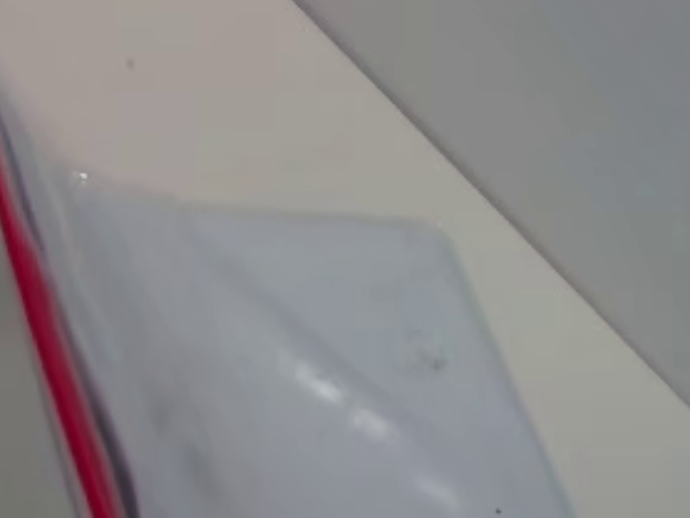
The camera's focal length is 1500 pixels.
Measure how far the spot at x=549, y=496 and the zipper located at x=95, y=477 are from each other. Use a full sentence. Taking depth into account, the spot at x=549, y=496 and the zipper located at x=95, y=477 are 5.1 inches apart.
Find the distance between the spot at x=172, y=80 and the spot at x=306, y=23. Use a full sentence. The spot at x=172, y=80 and the spot at x=306, y=23 sit about 3.1 inches from each other.
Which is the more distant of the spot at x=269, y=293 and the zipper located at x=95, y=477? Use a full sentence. In this photo, of the spot at x=269, y=293 and the zipper located at x=95, y=477, the more distant one is the spot at x=269, y=293.
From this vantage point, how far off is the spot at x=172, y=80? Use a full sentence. The photo places the spot at x=172, y=80 at a depth of 21.1 inches.
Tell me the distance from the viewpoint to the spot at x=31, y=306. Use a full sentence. The spot at x=31, y=306 sits 17.0 inches from the camera.
